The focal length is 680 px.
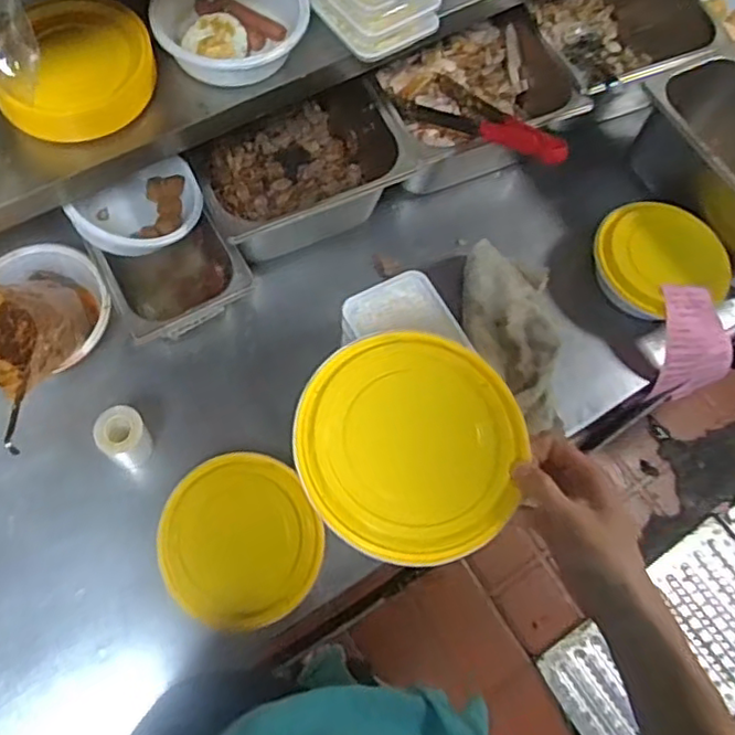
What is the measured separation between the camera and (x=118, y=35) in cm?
66.2

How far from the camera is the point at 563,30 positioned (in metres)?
1.100

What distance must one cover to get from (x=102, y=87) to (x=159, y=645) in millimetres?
605

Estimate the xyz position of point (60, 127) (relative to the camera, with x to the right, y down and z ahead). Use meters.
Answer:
(-0.327, -0.255, 0.667)

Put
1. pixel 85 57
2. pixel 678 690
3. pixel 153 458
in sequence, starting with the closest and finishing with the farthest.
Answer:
pixel 678 690 < pixel 85 57 < pixel 153 458

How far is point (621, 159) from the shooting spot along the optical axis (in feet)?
3.583

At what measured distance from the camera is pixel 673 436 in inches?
71.86

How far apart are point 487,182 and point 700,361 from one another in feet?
1.204

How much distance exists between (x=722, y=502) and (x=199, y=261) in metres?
1.519

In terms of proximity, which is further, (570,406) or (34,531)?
(570,406)

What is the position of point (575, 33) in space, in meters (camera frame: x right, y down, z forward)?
(0.340, -0.550, 1.092)

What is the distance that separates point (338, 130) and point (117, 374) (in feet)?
1.540

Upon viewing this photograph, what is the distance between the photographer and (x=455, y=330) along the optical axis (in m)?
0.787

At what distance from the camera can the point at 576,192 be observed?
1198mm

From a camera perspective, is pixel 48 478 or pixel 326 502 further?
pixel 48 478

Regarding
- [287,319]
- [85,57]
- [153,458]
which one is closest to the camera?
[85,57]

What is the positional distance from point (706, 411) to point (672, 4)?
3.623 ft

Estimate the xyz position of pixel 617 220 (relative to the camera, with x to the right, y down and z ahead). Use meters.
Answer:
(0.336, -0.205, 0.945)

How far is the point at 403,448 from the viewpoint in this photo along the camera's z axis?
519 mm

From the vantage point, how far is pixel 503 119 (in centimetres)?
86.7

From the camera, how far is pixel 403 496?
511 mm

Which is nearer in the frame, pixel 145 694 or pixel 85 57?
pixel 85 57

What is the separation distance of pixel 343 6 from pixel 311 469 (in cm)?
50.2
